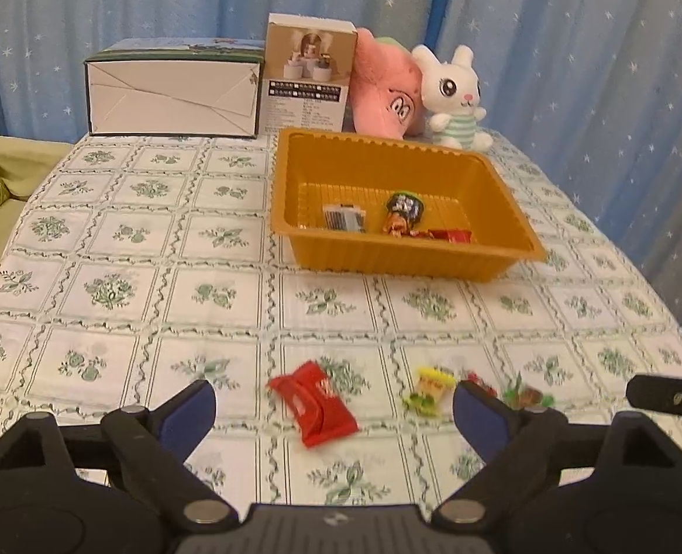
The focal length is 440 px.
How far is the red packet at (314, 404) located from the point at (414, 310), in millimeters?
158 mm
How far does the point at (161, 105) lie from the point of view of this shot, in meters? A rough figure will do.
0.57 m
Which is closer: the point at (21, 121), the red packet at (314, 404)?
the red packet at (314, 404)
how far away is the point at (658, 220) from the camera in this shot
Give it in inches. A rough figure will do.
39 in
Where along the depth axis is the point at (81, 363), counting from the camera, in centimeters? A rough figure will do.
29 cm
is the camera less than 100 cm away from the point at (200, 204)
yes
